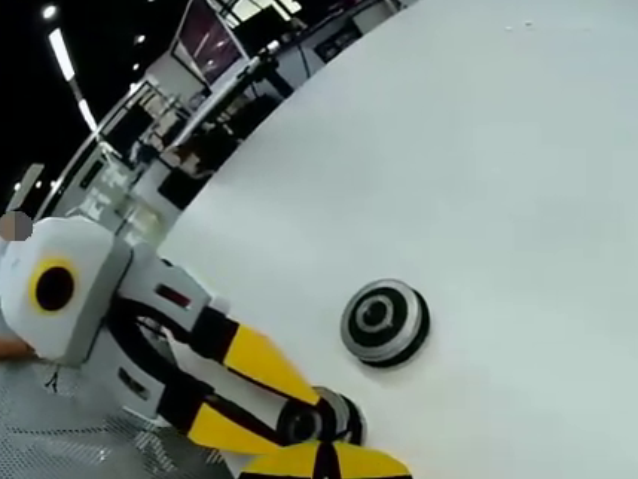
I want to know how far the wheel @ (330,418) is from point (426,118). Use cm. approximately 25.1 cm
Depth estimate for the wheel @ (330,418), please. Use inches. approximately 4.8 in
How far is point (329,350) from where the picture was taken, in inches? approximately 6.6 in
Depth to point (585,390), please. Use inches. approximately 3.0 in
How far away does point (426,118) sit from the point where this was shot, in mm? approximately 259 mm
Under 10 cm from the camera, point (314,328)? no
